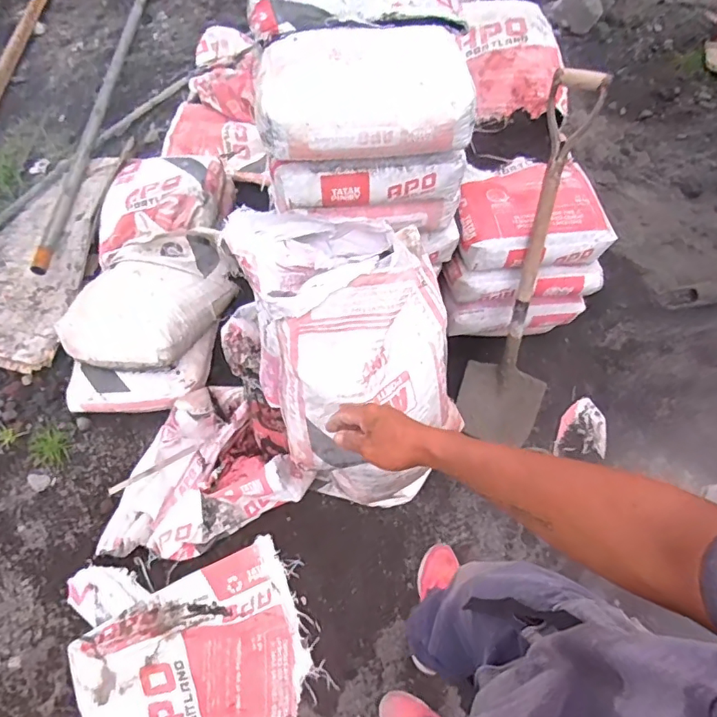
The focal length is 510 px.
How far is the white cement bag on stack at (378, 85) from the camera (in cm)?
92.2
